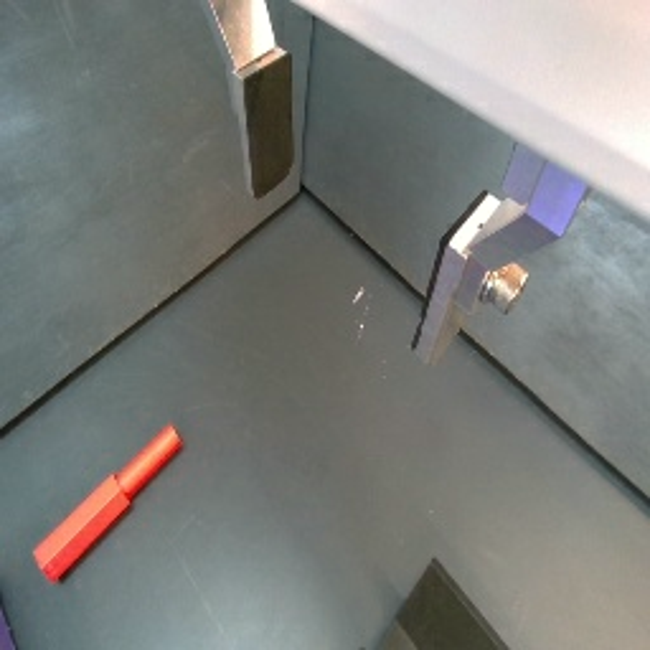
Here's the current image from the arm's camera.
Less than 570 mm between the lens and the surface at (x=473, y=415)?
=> yes
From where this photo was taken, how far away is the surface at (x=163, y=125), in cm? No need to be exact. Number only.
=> 35
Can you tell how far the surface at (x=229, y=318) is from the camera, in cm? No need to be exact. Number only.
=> 36
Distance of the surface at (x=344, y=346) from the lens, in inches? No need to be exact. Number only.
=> 14
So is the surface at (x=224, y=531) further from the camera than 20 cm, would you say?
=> yes
